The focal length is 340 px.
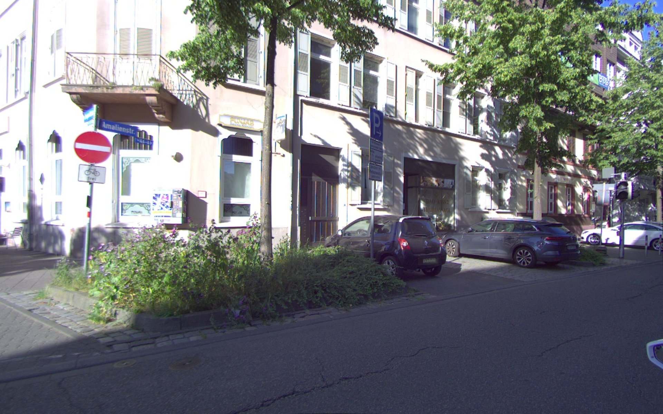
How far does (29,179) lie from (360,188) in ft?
40.9

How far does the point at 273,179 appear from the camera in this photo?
1223 centimetres

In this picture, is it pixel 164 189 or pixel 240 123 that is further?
pixel 240 123

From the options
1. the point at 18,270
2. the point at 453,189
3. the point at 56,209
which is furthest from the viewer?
the point at 453,189

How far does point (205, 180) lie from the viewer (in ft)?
35.9

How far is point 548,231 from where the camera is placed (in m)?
10.1

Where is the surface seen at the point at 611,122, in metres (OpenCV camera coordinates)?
(17.16, -5.19, 21.07)

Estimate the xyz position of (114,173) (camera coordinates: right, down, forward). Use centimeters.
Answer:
(-690, -109, 1070)

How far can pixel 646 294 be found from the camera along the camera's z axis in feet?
22.0

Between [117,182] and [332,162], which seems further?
[332,162]

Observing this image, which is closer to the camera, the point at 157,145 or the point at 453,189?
the point at 157,145

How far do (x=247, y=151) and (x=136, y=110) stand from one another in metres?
3.51

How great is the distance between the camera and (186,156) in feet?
34.7

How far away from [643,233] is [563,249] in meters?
12.4

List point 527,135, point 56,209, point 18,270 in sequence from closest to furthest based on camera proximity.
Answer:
1. point 18,270
2. point 56,209
3. point 527,135

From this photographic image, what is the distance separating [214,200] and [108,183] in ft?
10.5

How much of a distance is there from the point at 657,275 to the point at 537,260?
113 inches

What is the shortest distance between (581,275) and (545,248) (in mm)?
1304

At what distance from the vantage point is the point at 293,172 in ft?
41.5

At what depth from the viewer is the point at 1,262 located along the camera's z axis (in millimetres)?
8646

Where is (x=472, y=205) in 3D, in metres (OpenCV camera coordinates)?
(7.67, -0.20, 18.79)

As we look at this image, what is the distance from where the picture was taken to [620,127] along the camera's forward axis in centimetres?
2279

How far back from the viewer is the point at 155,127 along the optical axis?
34.6ft
